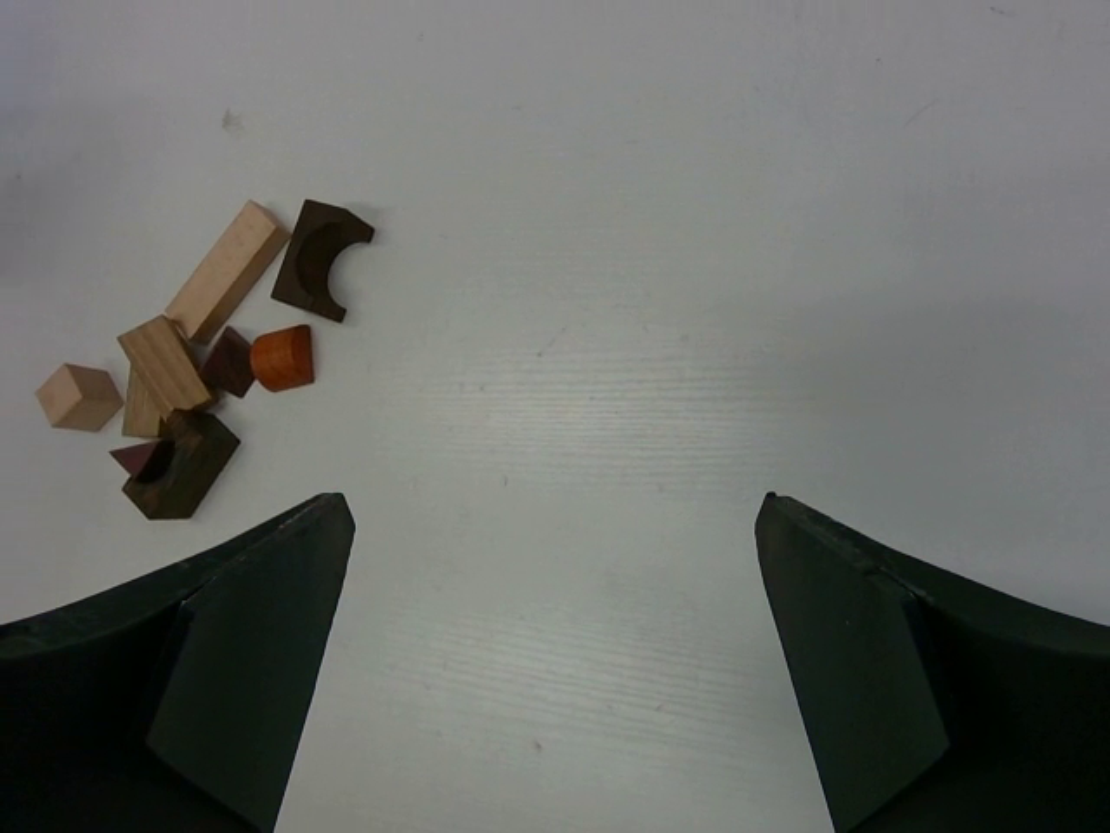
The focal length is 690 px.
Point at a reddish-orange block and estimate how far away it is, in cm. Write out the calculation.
Position in the image: (280, 354)
Edge pixels: (253, 366), (310, 353)
Apparent size = √((310 - 253)² + (366 - 353)²) = 58 px
True size ≈ 3.3 cm
Depth = focal length × true size / apparent size = 690 × 3.3 / 58 = 39.3 cm
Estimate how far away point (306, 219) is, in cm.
37.8
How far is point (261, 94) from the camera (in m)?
0.44
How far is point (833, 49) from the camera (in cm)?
32.9
